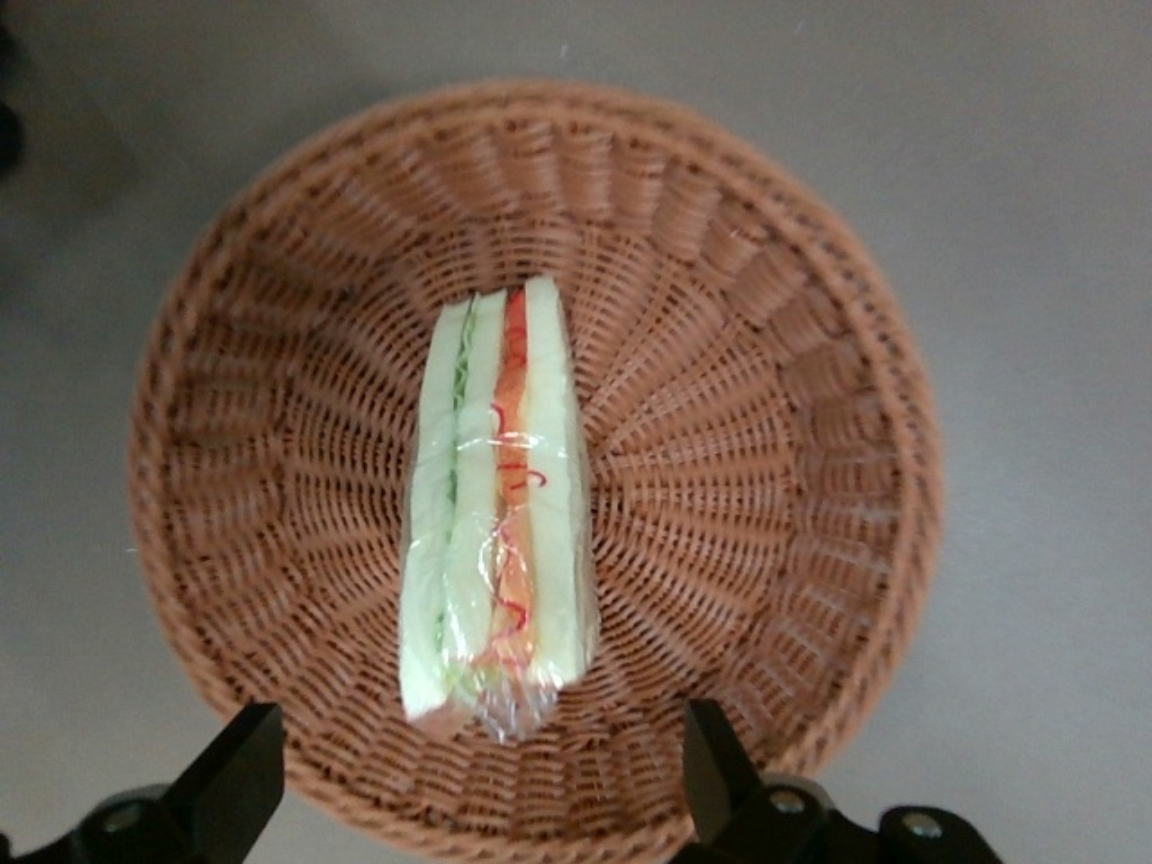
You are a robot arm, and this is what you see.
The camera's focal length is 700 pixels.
Q1. width of the plastic-wrapped sandwich? In mm, please.
A1. Somewhere near 63 millimetres.

Q2. How far from the camera would you say the basket is? In mm, please.
A2. Looks like 292 millimetres.

Q3. Please tell me how long the plastic-wrapped sandwich is. In mm, please.
A3. Roughly 160 millimetres at its longest.

Q4. Depth estimate for the plastic-wrapped sandwich, please. In mm, please.
A4. It's 234 millimetres away.

